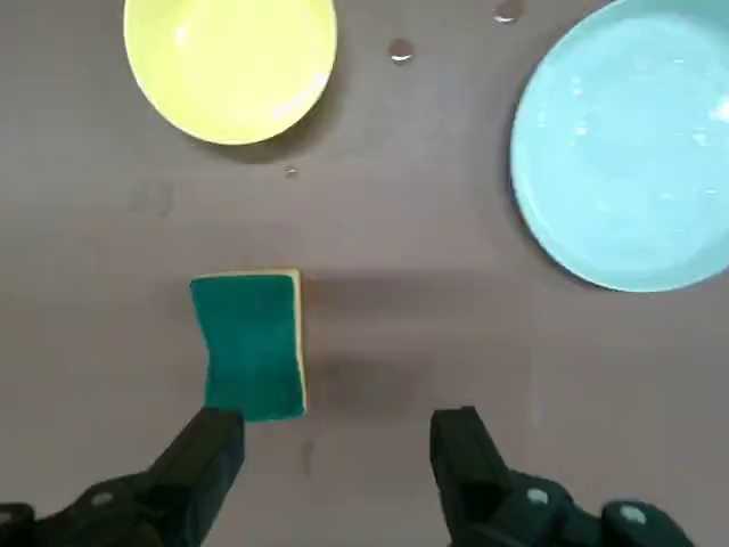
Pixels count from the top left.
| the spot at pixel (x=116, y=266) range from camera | 31.3 cm |
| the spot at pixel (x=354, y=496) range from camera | 33.9 cm |
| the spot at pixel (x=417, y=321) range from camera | 31.5 cm |
